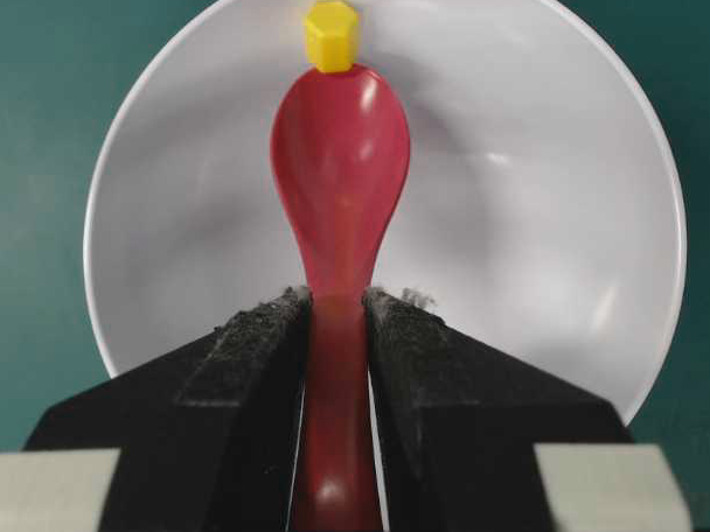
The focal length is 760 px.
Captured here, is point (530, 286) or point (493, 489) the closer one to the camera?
point (493, 489)

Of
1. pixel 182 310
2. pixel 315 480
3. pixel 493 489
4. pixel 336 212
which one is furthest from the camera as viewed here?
pixel 182 310

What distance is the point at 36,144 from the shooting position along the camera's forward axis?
0.885ft

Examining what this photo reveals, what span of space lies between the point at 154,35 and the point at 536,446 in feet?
0.755

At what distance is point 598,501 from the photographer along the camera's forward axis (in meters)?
0.072

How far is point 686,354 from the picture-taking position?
0.772 feet

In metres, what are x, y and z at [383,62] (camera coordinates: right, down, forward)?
(0.008, -0.059, 0.221)

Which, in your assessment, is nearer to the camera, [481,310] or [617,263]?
[617,263]

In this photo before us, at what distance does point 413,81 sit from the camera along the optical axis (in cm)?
22.7

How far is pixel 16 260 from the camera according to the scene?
0.876ft

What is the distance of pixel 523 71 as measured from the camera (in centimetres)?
21.0

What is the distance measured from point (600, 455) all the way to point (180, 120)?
16.4cm

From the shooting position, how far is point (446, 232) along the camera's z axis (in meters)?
0.240

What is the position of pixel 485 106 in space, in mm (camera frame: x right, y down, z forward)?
(38, -47, 225)

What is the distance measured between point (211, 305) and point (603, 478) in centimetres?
16.9

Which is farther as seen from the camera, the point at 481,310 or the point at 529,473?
the point at 481,310

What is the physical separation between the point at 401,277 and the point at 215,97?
7.9cm

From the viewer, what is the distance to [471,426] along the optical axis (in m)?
0.084

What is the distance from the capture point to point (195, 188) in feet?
0.732

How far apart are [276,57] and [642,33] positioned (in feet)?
0.394

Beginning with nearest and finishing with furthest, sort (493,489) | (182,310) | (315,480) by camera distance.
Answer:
(493,489)
(315,480)
(182,310)

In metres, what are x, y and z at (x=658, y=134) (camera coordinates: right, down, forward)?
(0.074, -0.032, 0.187)

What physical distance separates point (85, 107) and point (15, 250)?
0.056 m
